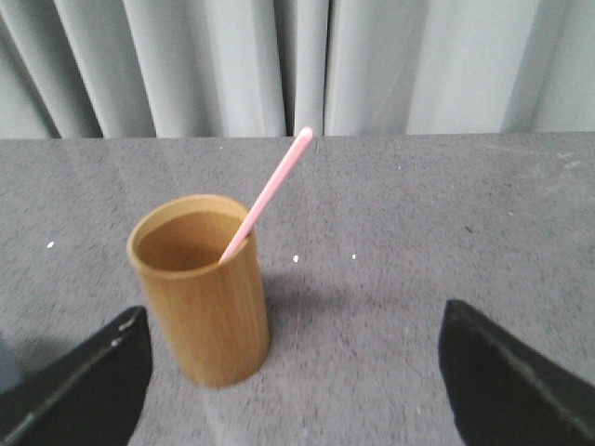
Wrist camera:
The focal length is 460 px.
claw tip to the pale pink chopstick distance: 14.0cm.
